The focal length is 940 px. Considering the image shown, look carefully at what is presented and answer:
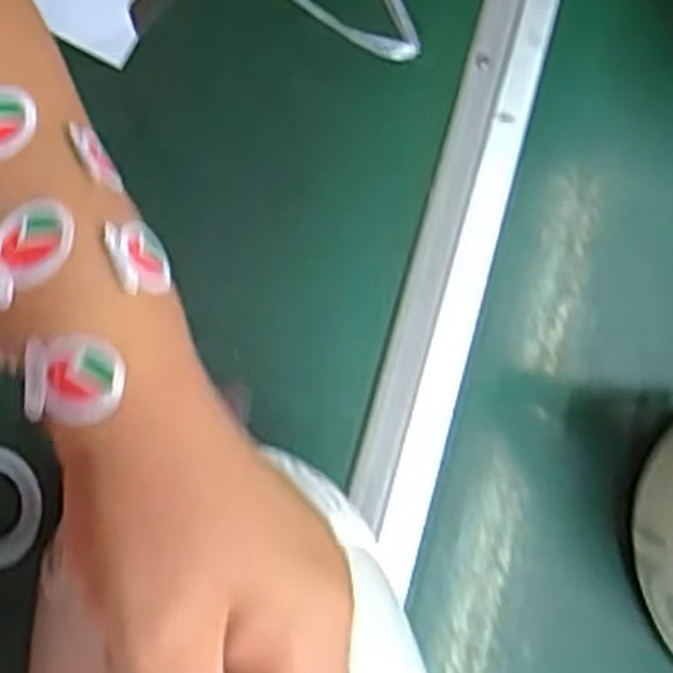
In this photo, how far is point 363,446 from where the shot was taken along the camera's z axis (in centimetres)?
53.0

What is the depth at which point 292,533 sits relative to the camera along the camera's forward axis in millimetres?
252

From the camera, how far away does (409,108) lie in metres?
0.553

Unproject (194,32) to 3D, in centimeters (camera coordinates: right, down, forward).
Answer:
(-8.2, -17.9, 53.8)

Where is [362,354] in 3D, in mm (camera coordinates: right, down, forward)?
(12, 8, 537)

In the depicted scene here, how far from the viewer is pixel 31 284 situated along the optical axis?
0.248 m

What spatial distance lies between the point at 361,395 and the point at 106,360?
0.296m

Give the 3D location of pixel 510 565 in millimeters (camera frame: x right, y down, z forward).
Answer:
(85, 114, 558)

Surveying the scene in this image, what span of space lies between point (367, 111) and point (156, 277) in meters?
0.313

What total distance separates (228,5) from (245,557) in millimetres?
393

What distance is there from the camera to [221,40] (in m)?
0.542

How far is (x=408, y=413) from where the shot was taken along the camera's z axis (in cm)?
53.4

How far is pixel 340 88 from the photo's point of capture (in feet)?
1.810

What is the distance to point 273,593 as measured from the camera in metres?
0.245

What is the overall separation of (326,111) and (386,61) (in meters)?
0.050

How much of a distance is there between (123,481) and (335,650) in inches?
2.53

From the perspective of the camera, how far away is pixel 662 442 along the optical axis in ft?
1.802
